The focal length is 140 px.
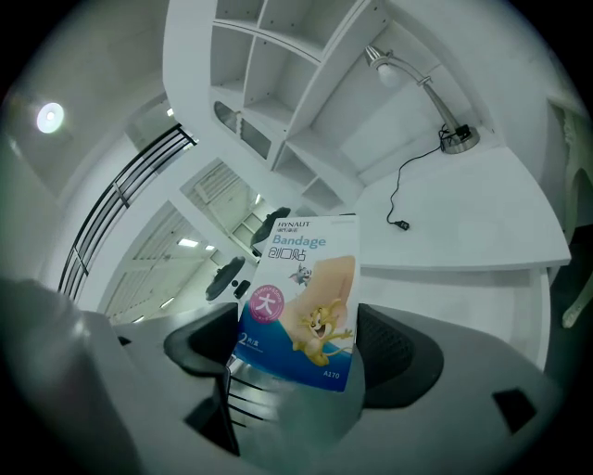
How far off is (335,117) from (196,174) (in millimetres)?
2044

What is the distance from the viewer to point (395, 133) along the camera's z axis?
1.494 feet

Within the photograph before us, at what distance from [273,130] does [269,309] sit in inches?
31.01

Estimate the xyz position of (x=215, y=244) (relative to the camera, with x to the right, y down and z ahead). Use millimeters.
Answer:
(-1082, 99, 1727)

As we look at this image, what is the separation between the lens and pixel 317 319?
7.2 cm

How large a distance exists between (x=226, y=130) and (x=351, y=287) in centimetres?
116.8

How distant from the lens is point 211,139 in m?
1.472

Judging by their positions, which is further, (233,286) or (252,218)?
(252,218)

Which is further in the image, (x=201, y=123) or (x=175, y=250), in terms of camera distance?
(x=175, y=250)

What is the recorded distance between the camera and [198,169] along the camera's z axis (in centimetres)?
169.3

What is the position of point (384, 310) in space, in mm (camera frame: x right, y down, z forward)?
(46, 39, 62)

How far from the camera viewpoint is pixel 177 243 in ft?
8.286

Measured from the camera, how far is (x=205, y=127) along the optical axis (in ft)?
4.290

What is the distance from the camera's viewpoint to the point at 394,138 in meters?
0.478

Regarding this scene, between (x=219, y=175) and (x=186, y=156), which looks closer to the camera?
(x=186, y=156)

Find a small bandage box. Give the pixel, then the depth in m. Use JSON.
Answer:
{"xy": [302, 301], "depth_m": 0.079}

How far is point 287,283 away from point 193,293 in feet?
19.381

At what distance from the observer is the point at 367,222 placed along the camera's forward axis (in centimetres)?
49.8
